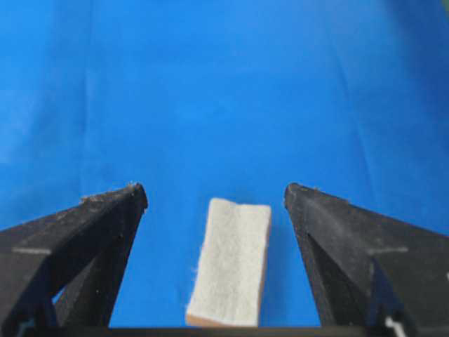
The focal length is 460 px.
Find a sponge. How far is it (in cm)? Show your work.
Pixel: (231, 263)
Edge pixels: (198, 261), (264, 269)
Apparent size = √((264 - 198)² + (269 - 261)²) = 66 px
Real size ≈ 5.4 cm
Depth = focal length · real size / apparent size = 460 · 5.4 / 66 = 37.6 cm
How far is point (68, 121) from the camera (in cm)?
48.0
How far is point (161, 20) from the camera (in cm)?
56.5
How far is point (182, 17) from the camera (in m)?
0.567
